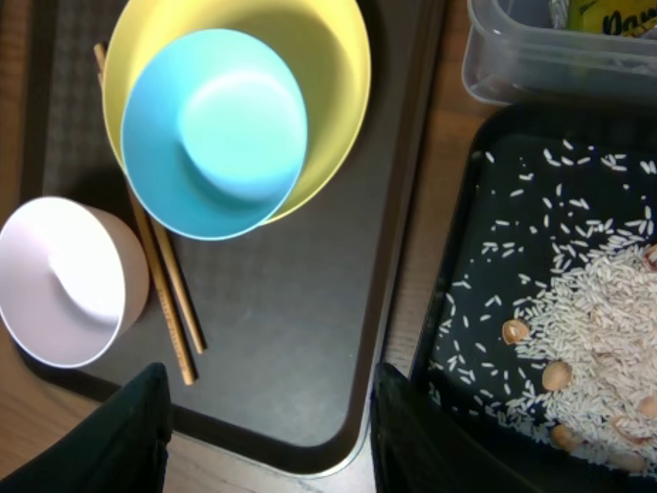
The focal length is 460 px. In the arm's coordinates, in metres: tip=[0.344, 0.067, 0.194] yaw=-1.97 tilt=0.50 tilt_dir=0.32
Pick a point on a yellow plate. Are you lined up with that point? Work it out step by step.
Yellow plate: pixel (302, 16)
Spot straight below the gripper: (377, 275)
Offset right in the picture ≈ -0.050 m
Offset up in the picture ≈ 0.161 m
Picture right, in the arm's axes = (cos(yaw), sin(yaw)) = (cos(-1.97), sin(-1.97)) = (-0.389, -0.921)
Picture up, in the arm's axes = (-sin(yaw), cos(yaw)) = (0.921, -0.389)
Move = offset right * picture right + offset up * picture up = -0.050 * (-0.389, -0.921) + 0.161 * (0.921, -0.389) = (0.168, -0.017) m
Target = tip + move = (0.344, 0.067) + (0.168, -0.017) = (0.512, 0.050) m
Distance to move = sqrt(0.168^2 + (-0.017)^2) = 0.169 m
Lined up (within 0.02 m)? 0.169 >= 0.02, so no
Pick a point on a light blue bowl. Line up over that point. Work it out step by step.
Light blue bowl: pixel (214, 126)
Spot straight below the gripper: (377, 275)
Offset right in the picture ≈ -0.109 m
Offset up in the picture ≈ 0.095 m
Picture right, in the arm's axes = (cos(yaw), sin(yaw)) = (cos(-1.97), sin(-1.97)) = (-0.389, -0.921)
Picture up, in the arm's axes = (-sin(yaw), cos(yaw)) = (0.921, -0.389)
Move = offset right * picture right + offset up * picture up = -0.109 * (-0.389, -0.921) + 0.095 * (0.921, -0.389) = (0.130, 0.063) m
Target = tip + move = (0.344, 0.067) + (0.130, 0.063) = (0.474, 0.130) m
Distance to move = sqrt(0.130^2 + 0.063^2) = 0.144 m
Lined up before the move (within 0.02 m)? 0.144 >= 0.02, so no
